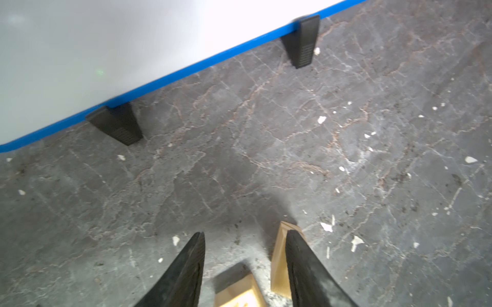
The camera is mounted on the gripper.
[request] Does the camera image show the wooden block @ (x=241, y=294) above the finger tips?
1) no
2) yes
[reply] 1)
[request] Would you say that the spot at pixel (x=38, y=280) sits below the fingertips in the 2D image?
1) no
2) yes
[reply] 2)
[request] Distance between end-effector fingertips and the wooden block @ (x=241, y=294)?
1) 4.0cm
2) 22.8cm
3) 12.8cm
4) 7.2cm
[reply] 1)
